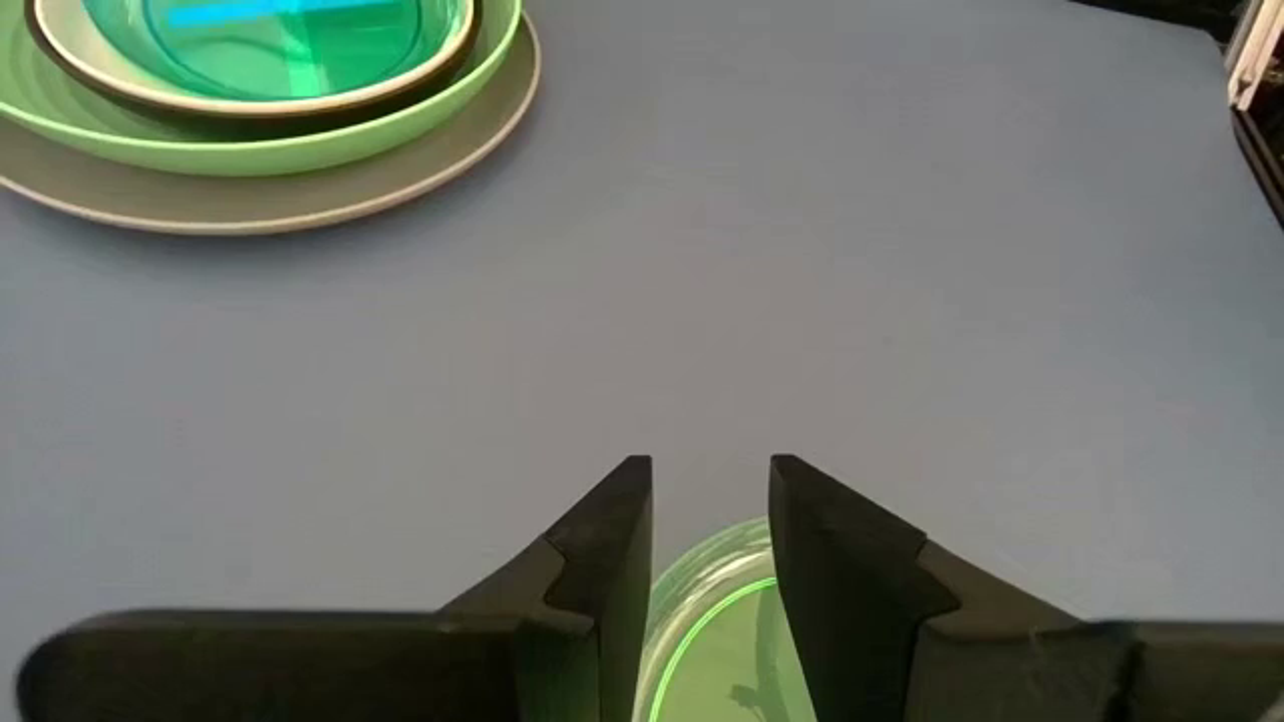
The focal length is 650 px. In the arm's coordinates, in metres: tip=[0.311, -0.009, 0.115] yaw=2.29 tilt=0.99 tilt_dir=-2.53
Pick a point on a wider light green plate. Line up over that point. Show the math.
Wider light green plate: at (61, 109)
Spot straight below the gripper: (619, 650)
Offset right in the picture ~ -0.232 m
Offset up in the picture ~ 0.183 m
Picture right, in the arm's axes = (cos(yaw), sin(yaw)) = (cos(2.29), sin(2.29)) = (-0.659, 0.752)
Picture up, in the arm's axes = (-sin(yaw), cos(yaw)) = (-0.752, -0.659)
Move = offset right * picture right + offset up * picture up = -0.232 * (-0.659, 0.752) + 0.183 * (-0.752, -0.659) = (0.015, -0.295) m
Goal = tip + move = (0.311, -0.009) + (0.015, -0.295) = (0.326, -0.304) m
Distance to move = sqrt(0.015**2 + (-0.295)**2) = 0.295 m
Lined up already (within 0.02 m)? 0.295 >= 0.02, so no
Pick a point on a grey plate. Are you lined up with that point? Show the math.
Grey plate: at (95, 189)
Spot straight below the gripper: (619, 650)
Offset right in the picture ~ -0.216 m
Offset up in the picture ~ 0.157 m
Picture right, in the arm's axes = (cos(yaw), sin(yaw)) = (cos(2.29), sin(2.29)) = (-0.659, 0.752)
Picture up, in the arm's axes = (-sin(yaw), cos(yaw)) = (-0.752, -0.659)
Move = offset right * picture right + offset up * picture up = -0.216 * (-0.659, 0.752) + 0.157 * (-0.752, -0.659) = (0.024, -0.266) m
Goal = tip + move = (0.311, -0.009) + (0.024, -0.266) = (0.335, -0.275) m
Distance to move = sqrt(0.024**2 + (-0.266)**2) = 0.267 m
Lined up (within 0.02 m)? 0.267 >= 0.02, so no
